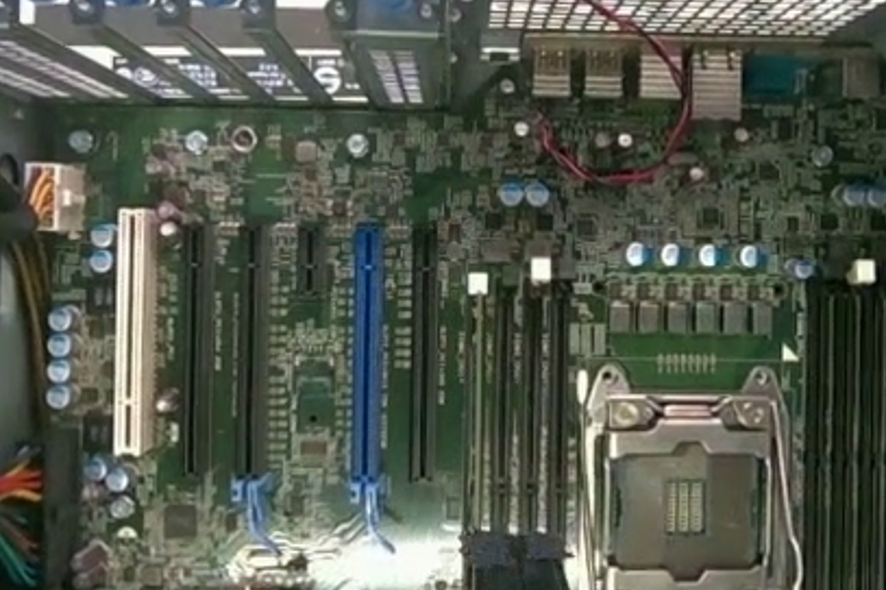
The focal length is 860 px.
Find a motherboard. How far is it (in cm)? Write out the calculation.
Position in the image: (358, 340)
Edges: (53, 411), (816, 367)
Apparent size = √((816 - 53)² + (411 - 367)²) = 764 px
Actual size ≈ 28.0 cm
Distance = focal length × actual size / apparent size = 860 × 28.0 / 764 = 31.5 cm
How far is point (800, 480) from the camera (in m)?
0.318
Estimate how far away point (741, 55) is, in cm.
29.0
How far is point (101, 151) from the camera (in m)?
0.314
